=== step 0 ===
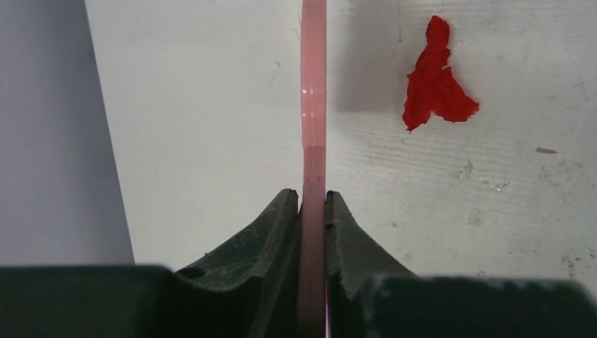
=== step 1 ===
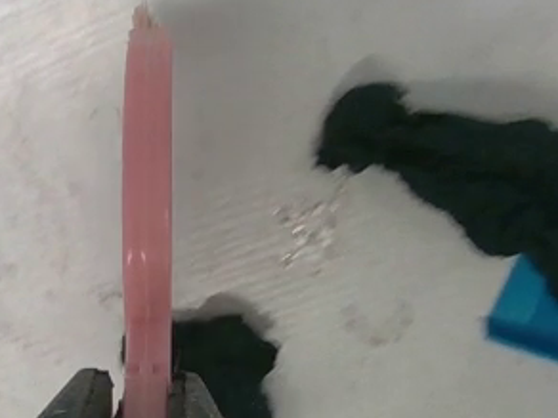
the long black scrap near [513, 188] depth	290 mm
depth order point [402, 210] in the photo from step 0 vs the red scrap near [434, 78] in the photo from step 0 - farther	point [402, 210] in the photo from step 0
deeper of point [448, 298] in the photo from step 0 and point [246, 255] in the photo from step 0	point [246, 255] in the photo from step 0
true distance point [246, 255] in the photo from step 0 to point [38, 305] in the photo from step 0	53 mm
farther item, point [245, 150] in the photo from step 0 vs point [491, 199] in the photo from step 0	point [245, 150] in the photo from step 0
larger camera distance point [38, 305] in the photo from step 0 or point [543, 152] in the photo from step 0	point [543, 152] in the photo from step 0
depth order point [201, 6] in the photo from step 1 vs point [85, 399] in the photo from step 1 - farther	point [201, 6] in the photo from step 1
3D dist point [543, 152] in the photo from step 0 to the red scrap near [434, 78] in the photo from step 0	89 mm
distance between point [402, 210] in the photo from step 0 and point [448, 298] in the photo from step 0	293 mm
